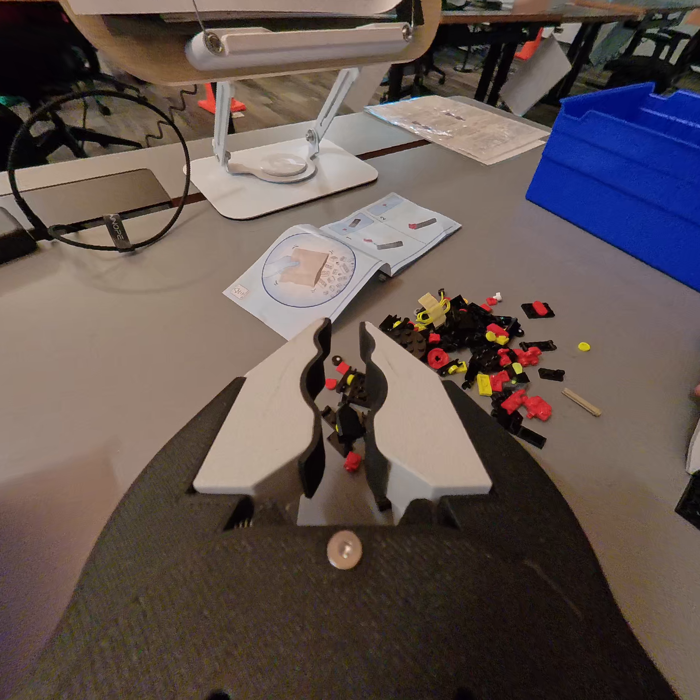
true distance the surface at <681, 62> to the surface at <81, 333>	3769 millimeters
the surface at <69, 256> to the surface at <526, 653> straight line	394 millimeters
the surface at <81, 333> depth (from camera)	225 millimeters
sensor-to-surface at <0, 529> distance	150 millimeters
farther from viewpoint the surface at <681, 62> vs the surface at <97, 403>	the surface at <681, 62>
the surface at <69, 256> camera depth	276 millimeters
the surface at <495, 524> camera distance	58 millimeters
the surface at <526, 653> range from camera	40 millimeters
